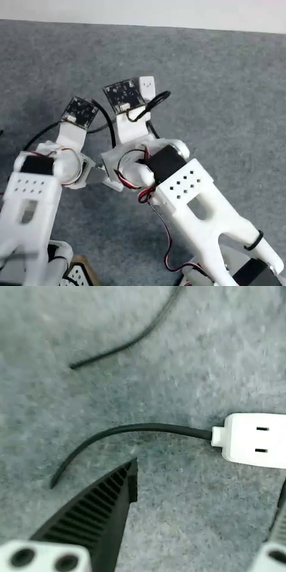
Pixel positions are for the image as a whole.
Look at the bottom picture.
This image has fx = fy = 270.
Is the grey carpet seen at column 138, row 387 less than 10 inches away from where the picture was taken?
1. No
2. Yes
2
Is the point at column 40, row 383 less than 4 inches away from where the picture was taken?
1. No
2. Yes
1
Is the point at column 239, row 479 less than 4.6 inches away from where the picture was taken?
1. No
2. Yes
1
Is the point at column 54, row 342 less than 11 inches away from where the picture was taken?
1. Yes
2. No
1
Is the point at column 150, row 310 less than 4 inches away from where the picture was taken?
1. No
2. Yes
1
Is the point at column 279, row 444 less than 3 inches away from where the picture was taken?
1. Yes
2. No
2
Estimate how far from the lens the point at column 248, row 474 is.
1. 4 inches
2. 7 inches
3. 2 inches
2
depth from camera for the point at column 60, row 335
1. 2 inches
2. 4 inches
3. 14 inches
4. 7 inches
4
